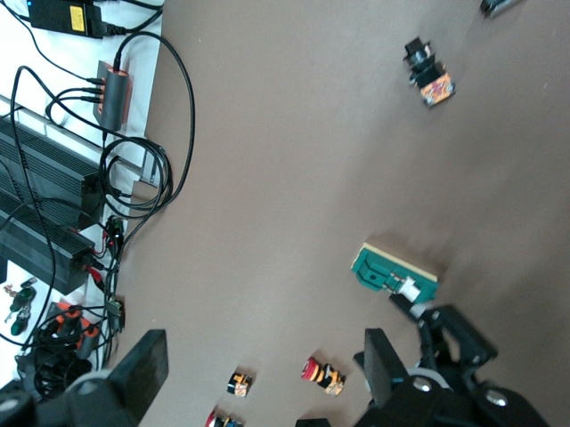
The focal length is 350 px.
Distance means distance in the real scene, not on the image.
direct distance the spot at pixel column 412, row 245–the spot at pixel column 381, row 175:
0.114 meters
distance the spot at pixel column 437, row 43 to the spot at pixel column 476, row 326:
0.408 meters
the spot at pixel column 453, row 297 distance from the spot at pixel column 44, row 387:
0.939 meters
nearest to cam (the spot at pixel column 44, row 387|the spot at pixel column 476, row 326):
the spot at pixel column 476, row 326
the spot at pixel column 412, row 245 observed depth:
0.505 meters
